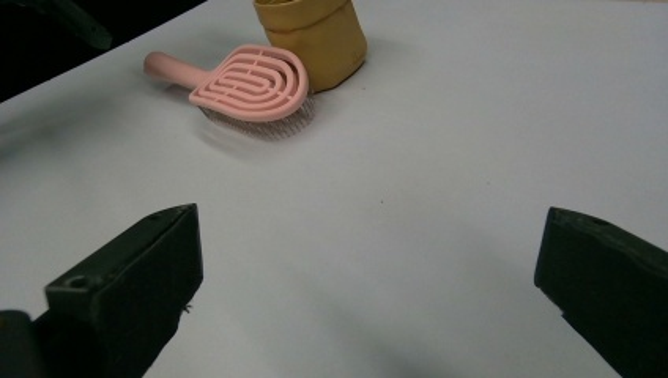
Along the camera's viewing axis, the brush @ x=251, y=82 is 26.8 centimetres out.
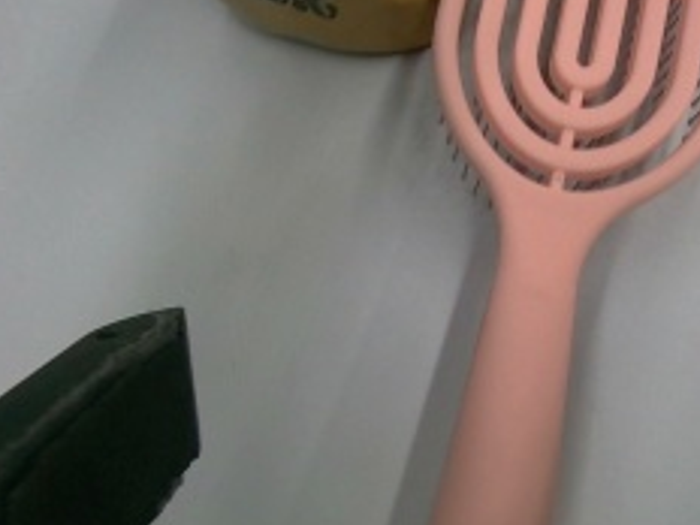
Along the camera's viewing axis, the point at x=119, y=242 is 21.0 centimetres out.
